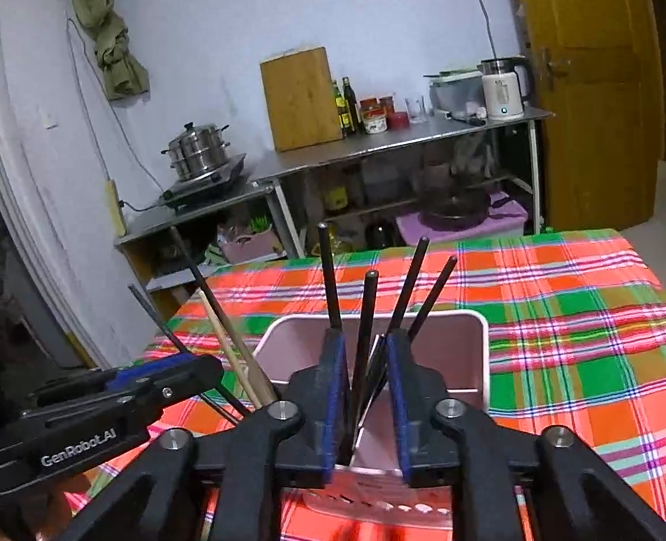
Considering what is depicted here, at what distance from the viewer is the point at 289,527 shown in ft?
0.786

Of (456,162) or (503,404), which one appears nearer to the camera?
(503,404)

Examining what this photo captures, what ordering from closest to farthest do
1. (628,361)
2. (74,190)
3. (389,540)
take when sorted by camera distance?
(389,540) → (628,361) → (74,190)

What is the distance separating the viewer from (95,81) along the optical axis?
1.196 metres

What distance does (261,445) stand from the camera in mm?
68

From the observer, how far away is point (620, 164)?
127.7 centimetres

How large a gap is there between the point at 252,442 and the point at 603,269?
48.0 cm

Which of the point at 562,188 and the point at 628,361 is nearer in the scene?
the point at 628,361

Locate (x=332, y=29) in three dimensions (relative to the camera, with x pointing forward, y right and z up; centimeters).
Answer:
(134.3, -2.4, 108.3)

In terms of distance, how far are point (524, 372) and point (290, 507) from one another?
24.8 cm

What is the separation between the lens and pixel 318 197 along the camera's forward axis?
5.221ft

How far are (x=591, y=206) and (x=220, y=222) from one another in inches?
67.74

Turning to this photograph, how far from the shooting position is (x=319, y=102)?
1455mm

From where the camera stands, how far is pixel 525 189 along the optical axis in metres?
1.355

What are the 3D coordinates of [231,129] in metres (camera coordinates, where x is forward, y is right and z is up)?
(1.570, -0.500, 0.668)

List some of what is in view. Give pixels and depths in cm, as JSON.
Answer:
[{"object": "pink holder", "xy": [473, 326], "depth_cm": 20.5}]

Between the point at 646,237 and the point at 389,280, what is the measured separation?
5.863 ft

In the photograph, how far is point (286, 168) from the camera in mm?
1256
